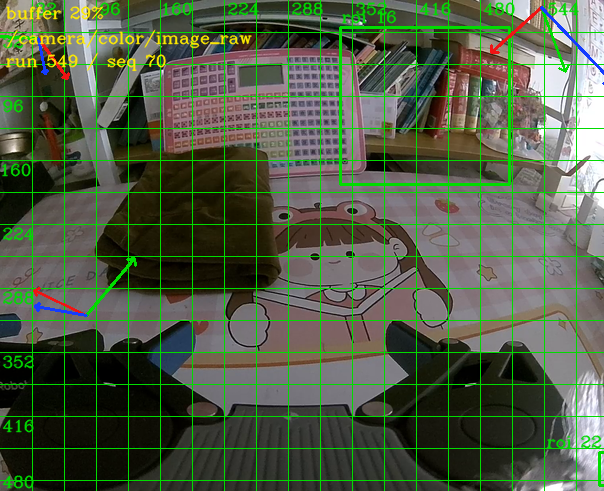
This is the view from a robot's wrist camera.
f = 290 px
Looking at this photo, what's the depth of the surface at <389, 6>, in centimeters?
39.8 cm

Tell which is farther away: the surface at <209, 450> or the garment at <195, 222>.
the garment at <195, 222>

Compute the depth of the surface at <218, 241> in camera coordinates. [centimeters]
24.4 cm

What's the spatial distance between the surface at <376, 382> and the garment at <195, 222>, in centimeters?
19.9 cm

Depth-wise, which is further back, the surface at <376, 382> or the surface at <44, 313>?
the surface at <44, 313>

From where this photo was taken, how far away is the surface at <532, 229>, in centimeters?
35.2 cm

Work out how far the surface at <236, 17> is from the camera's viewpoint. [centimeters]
35.6 cm

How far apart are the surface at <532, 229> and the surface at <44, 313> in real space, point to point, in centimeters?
64.4 cm

